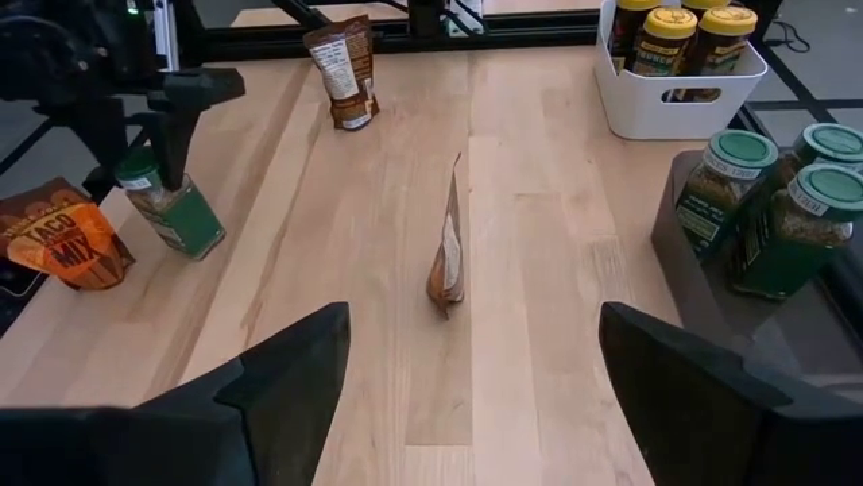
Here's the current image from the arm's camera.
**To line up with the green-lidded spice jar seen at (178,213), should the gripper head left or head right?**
Left

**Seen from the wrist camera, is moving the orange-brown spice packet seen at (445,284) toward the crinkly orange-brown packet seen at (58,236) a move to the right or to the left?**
Left

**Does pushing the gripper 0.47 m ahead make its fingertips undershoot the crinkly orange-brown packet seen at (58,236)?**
Nope

